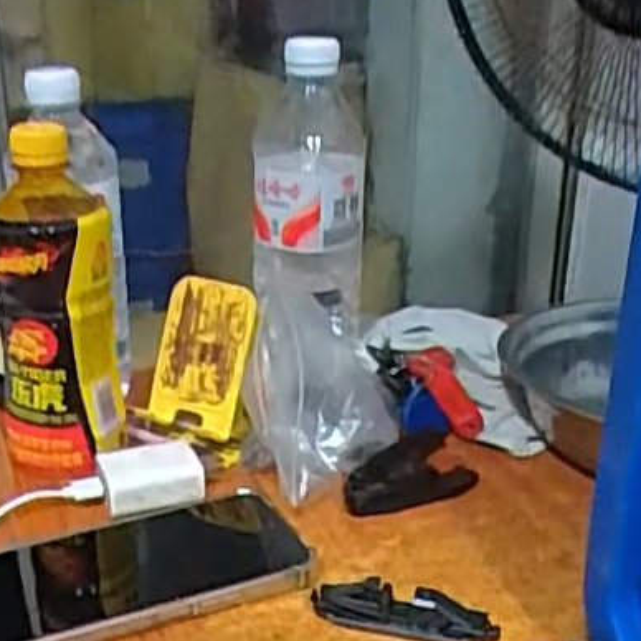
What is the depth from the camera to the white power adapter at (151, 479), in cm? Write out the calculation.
Edge pixels: (103, 486), (203, 466)
Real size across the view ≈ 5.6 cm
Size in pixels = √((203 - 103)² + (486 - 466)²) = 102 px
Focal length ≈ 1020 px
Distance = focal length · real size / size in pixels = 1020 · 5.6 / 102 = 56.0 cm
